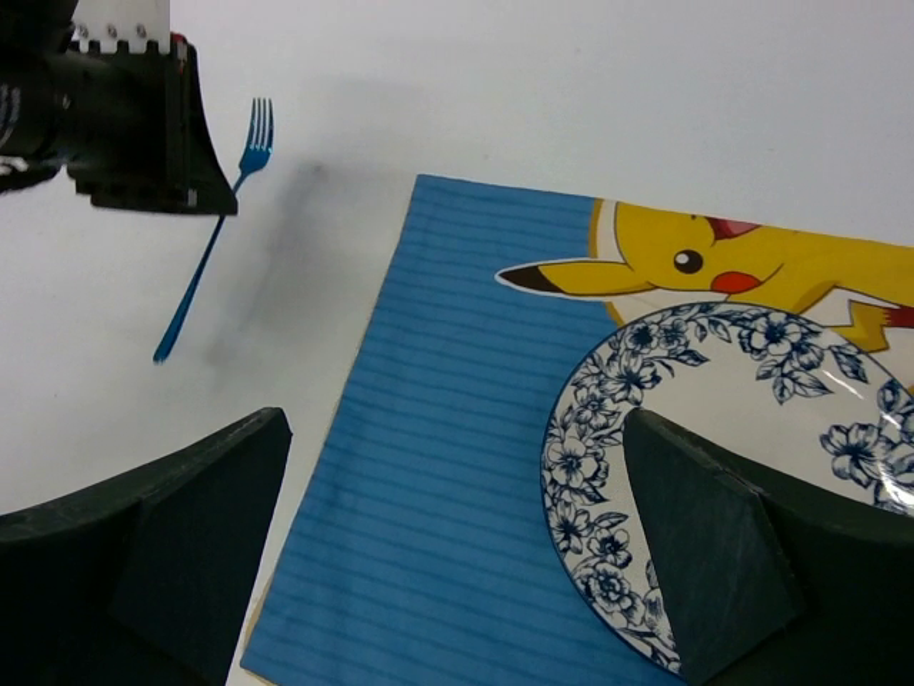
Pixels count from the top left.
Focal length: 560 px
Someone wants to drag the blue-flowered plate at <763, 382> to the fork at <259, 149>. Do they drag it right or left in the picture? -> Left.
To drag the blue-flowered plate at <763, 382> across to the fork at <259, 149>, does it go up or down in the image? -> Up.
Would the gripper fingertips undershoot the blue-flowered plate at <763, 382> given a forward move of 250 mm? -> Nope.
